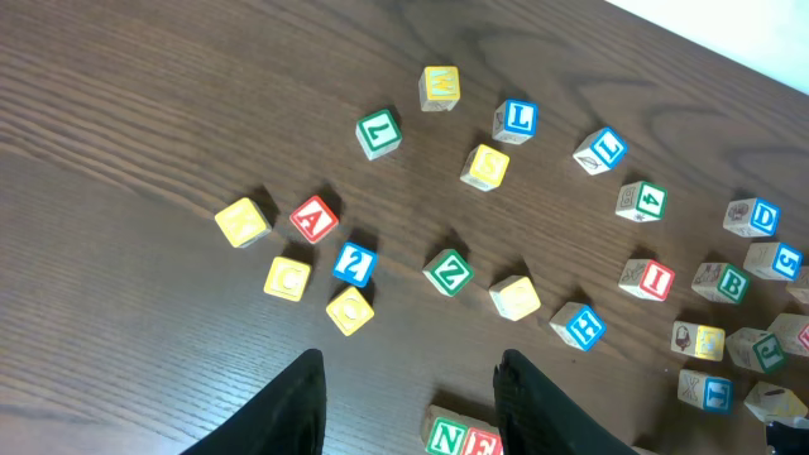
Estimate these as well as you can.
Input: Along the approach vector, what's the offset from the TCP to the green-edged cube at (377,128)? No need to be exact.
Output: roughly 0.28 meters
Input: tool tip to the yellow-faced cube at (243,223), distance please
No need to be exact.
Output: roughly 0.27 meters
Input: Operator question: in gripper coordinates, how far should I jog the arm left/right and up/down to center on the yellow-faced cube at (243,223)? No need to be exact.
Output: left: 0.13 meters, down: 0.07 meters
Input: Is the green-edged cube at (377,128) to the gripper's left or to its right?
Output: left
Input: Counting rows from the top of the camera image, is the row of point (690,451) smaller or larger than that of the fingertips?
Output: larger
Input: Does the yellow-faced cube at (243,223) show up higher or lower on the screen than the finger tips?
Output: higher
